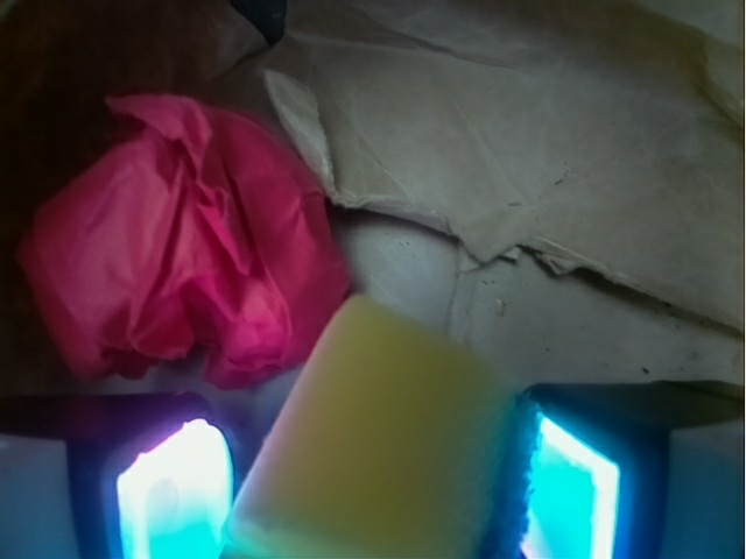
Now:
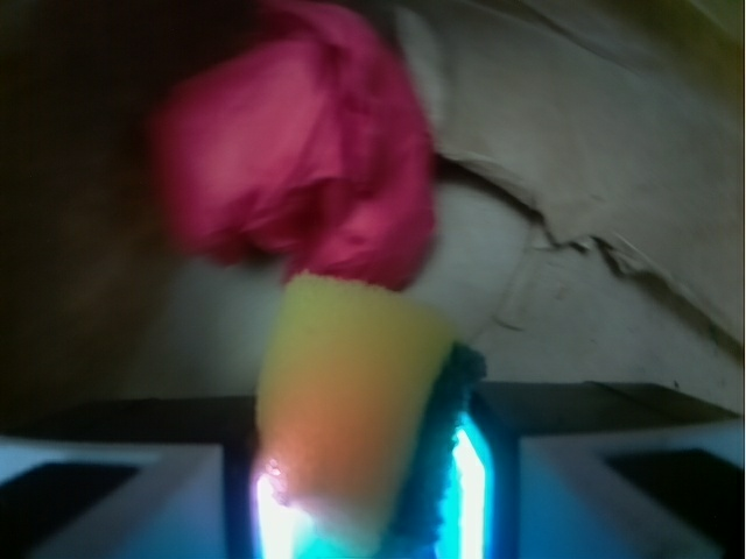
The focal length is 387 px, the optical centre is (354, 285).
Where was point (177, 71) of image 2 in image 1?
[50, 187]
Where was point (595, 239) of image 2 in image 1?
[521, 247]
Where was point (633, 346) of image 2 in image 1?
[590, 344]
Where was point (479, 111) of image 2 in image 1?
[375, 148]
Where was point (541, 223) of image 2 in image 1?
[462, 245]
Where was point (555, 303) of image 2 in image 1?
[499, 320]
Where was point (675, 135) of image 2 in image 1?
[578, 121]
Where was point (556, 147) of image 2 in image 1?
[460, 165]
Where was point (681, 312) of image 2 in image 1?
[629, 297]
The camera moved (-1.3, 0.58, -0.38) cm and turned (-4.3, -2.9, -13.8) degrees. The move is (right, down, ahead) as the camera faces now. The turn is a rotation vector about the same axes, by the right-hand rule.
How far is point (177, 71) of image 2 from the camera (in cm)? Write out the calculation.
Match in image 1: (50, 187)
Lens distortion: too large to triangulate
Estimated depth ~ 7.4 cm
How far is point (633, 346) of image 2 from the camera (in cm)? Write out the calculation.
Match in image 1: (590, 344)
Lens distortion: too large to triangulate
Estimated depth ~ 9.2 cm
